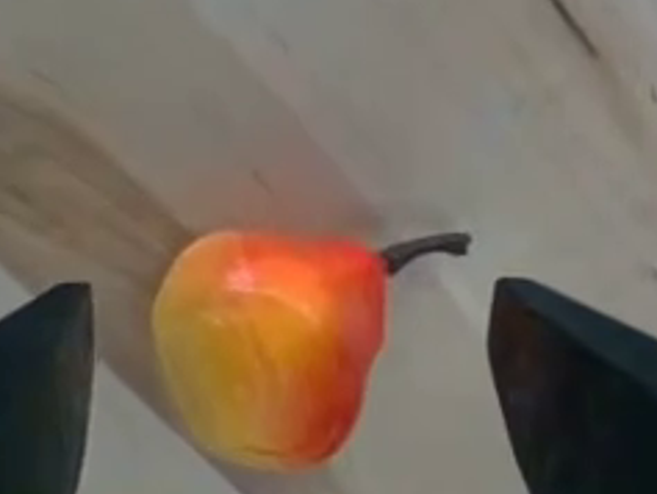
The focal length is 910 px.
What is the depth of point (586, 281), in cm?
13.9
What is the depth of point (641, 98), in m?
0.13
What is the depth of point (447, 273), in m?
0.14
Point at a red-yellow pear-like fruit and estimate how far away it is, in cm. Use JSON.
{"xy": [273, 301], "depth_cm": 10.5}
